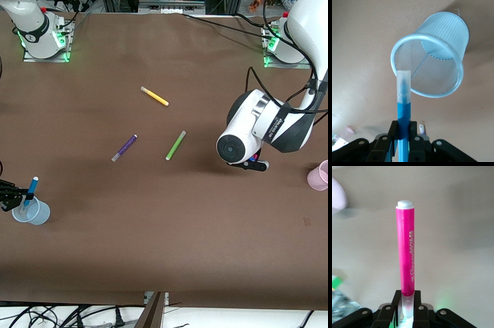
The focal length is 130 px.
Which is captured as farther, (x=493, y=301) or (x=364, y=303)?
(x=364, y=303)

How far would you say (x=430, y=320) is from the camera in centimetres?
10.6

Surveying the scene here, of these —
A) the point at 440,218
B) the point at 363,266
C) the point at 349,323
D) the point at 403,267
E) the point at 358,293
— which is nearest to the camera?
the point at 349,323

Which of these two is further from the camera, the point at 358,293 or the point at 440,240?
the point at 358,293

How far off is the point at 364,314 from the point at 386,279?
0.40 metres

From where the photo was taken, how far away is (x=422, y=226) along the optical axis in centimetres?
26.3

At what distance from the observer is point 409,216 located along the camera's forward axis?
10.2 cm

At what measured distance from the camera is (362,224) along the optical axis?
0.33m

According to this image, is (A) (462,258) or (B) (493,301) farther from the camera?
(B) (493,301)

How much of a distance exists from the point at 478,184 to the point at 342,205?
282 mm

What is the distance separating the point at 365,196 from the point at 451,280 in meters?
0.28

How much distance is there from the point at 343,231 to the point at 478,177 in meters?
0.36

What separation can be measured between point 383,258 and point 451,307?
0.28 metres

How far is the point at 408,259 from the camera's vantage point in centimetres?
11.9

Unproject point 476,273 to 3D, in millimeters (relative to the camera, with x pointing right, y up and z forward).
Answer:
(144, -60, 289)

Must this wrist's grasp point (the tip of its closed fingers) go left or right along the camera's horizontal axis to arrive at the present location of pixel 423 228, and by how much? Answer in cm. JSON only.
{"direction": "right", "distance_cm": 2.7}

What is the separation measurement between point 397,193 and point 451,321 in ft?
0.70

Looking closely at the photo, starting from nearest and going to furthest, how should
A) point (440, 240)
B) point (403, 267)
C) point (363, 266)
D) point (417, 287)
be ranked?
point (403, 267) < point (440, 240) < point (417, 287) < point (363, 266)

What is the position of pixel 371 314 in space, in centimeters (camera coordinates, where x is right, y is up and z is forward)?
(-3.6, -5.8, 11.1)

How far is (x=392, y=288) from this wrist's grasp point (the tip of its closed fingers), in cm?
39.1

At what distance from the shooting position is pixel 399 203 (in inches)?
3.97

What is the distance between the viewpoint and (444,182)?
0.19 m

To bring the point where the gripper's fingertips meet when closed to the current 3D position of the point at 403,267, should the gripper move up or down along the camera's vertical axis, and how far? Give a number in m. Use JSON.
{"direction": "up", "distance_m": 0.044}

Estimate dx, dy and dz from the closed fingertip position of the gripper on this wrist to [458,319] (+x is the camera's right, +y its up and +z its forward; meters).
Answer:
(0.042, 0.008, -0.065)

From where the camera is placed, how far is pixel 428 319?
0.340 ft

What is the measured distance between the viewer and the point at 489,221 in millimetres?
203

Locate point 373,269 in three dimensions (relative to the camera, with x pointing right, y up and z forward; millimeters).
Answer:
(-144, -84, 481)
